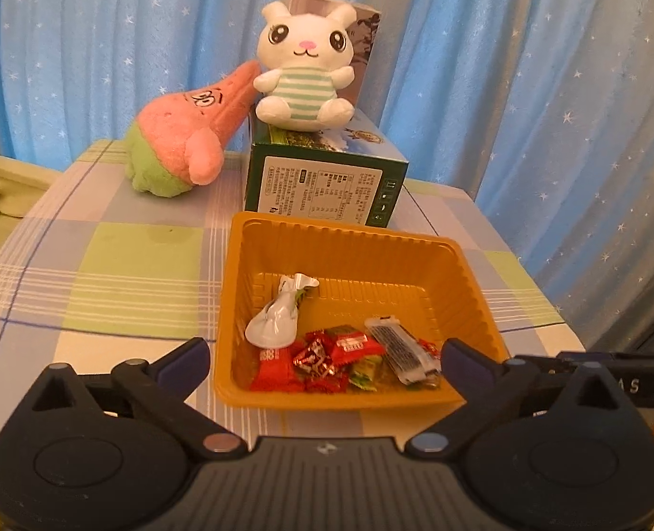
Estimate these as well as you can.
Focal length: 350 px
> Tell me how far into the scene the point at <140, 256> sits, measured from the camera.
14.9 in.
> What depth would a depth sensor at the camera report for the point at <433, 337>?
15.5 in.
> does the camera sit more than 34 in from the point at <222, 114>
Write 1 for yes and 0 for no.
0
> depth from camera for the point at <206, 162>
16.3 in.
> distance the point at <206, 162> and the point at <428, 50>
21.3 in.
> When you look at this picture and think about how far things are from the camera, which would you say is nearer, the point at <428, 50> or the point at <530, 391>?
The point at <530, 391>.
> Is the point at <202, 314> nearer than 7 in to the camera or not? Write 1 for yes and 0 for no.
0
